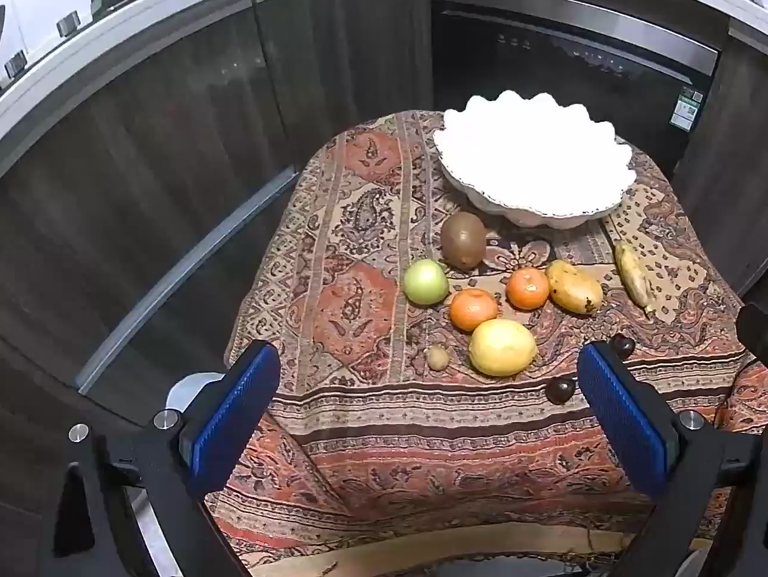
Ranked by vertical place in the image, with rank 1 nearest the top edge, which of the lemon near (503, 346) or the kiwi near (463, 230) has the lower-numbered rank?
=> the kiwi
If the photo is revealed on screen with an upward wipe, which of the kiwi or the lemon shows up first?
=> the lemon
